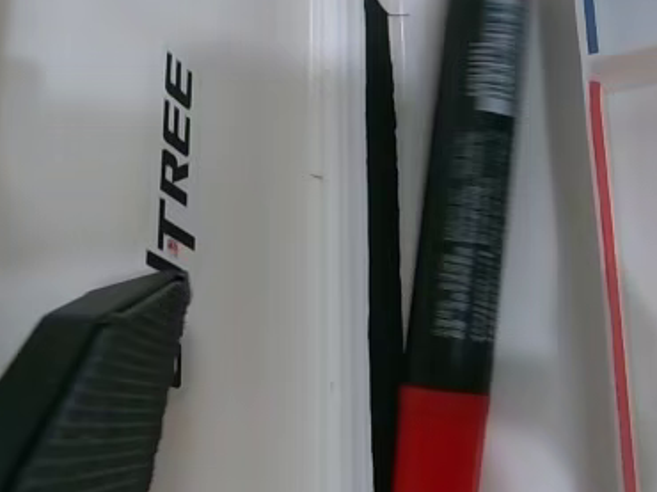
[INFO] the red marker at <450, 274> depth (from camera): 5.4 inches
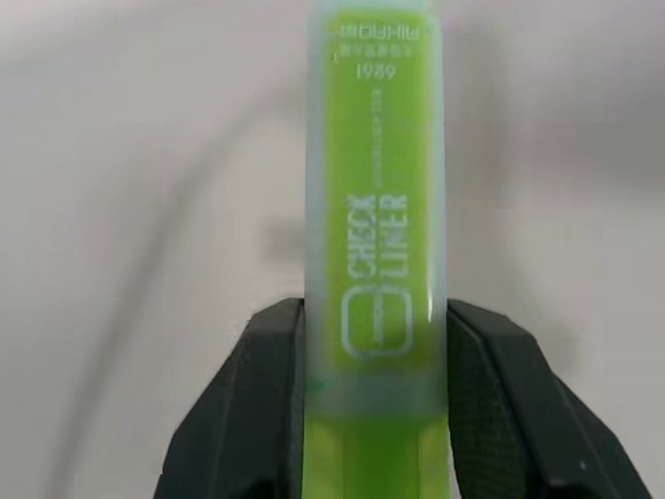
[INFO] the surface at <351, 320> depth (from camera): 3.6 inches
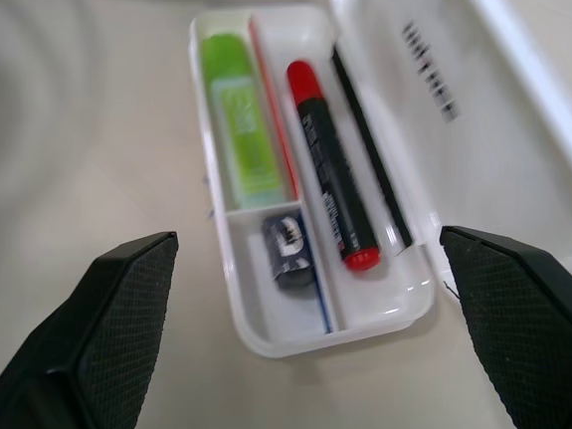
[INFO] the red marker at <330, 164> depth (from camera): 7.4 inches
